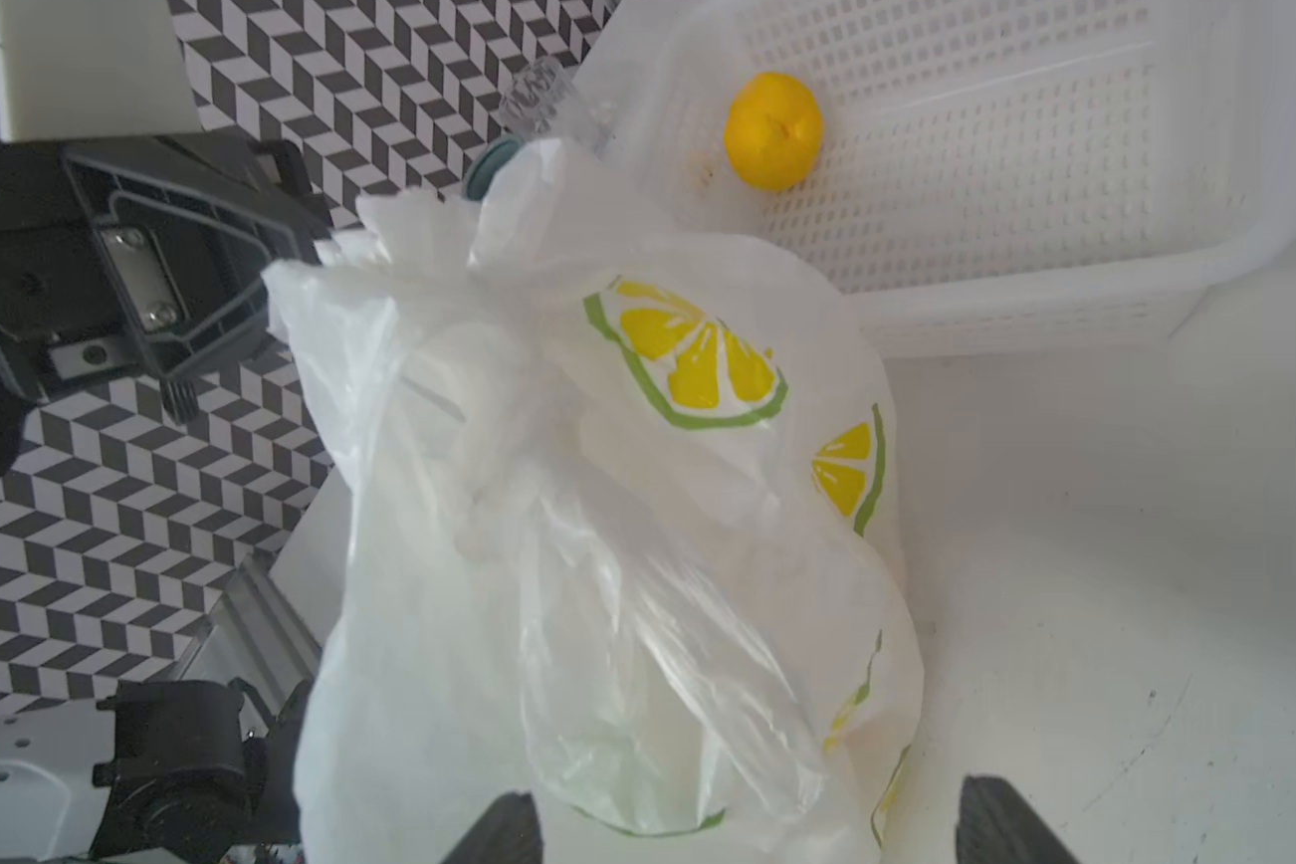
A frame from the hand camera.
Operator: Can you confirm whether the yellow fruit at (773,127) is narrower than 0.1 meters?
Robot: Yep
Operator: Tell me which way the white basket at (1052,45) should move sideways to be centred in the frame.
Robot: Left
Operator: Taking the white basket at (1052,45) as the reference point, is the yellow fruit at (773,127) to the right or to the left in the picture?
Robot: Left
